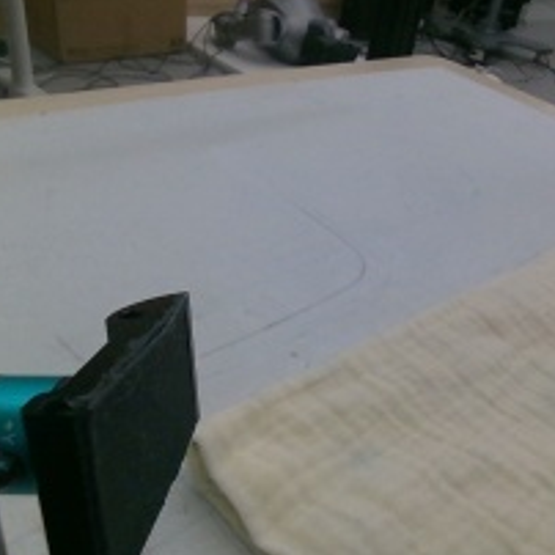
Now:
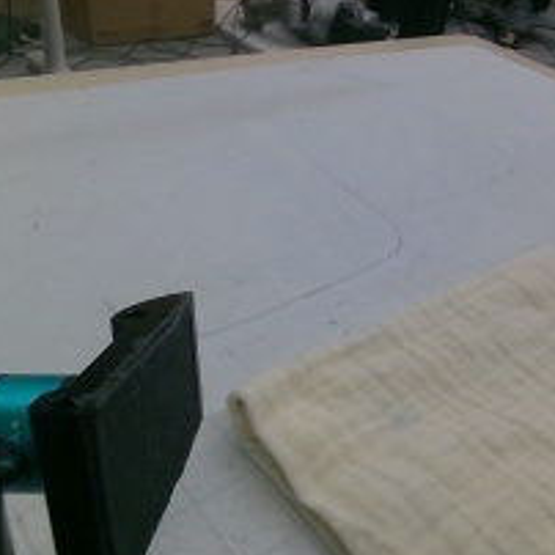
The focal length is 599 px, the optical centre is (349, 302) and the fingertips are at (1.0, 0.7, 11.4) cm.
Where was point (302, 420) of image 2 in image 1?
[258, 460]
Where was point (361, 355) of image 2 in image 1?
[320, 390]
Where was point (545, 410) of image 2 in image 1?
[506, 441]
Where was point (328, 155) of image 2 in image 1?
[293, 180]
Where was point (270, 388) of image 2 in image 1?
[226, 428]
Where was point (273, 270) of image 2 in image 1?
[233, 302]
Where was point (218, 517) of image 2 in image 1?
out of view
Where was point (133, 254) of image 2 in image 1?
[90, 287]
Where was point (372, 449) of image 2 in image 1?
[330, 488]
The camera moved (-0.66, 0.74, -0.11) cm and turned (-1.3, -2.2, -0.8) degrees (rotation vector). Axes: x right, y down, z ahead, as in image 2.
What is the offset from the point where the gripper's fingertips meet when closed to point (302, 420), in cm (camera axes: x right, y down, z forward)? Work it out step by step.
Match in image 1: (258, 460)
Lens distortion: small
Corrected for the turn = (258, 460) rotated by (1.3, 2.2, 0.8) degrees = (280, 444)
Parallax in y = 444 - 420 = 24 px
Pixels from centre = 444 - 302 = 142 px
Depth = (focal length * move down - pixels from centre * move ahead) / parallax = (599 * 0.74 - 142 * (-0.11)) / 24 = (443.26 - (-15.62)) / 24 = 458.88 / 24 = 19.1 cm
Right of the camera = (x - centre x) * depth / focal length = (302 - 349) * 19.1 / 599 = -1.5 cm
Down from the camera = (y - centre y) * depth / focal length = (420 - 302) * 19.1 / 599 = 3.8 cm
From the fingertips = (right, down, depth) - fingertips = (-1.5, 3.8, 19.1) - (1.0, 0.7, 11.4) = (-2.5, 3.1, 7.7) cm
Between the fingers? no
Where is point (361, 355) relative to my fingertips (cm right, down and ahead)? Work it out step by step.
Match in image 1: (320, 390)
Lens distortion: small
Corrected for the turn = (320, 390) rotated by (1.3, 2.2, 0.8) degrees = (342, 376)
Parallax in y = 376 - 355 = 21 px
Pixels from centre = 376 - 302 = 74 px
Depth = (focal length * move down - pixels from centre * move ahead) / parallax = (599 * 0.74 - 74 * (-0.11)) / 21 = (443.26 - (-8.14)) / 21 = 451.4 / 21 = 21.5 cm
Right of the camera = (x - centre x) * depth / focal length = (361 - 349) * 21.5 / 599 = 0.4 cm
Down from the camera = (y - centre y) * depth / focal length = (355 - 302) * 21.5 / 599 = 1.9 cm
From the fingertips = (right, down, depth) - fingertips = (0.4, 1.9, 21.5) - (1.0, 0.7, 11.4) = (-0.6, 1.2, 10.1) cm
Between the fingers? no
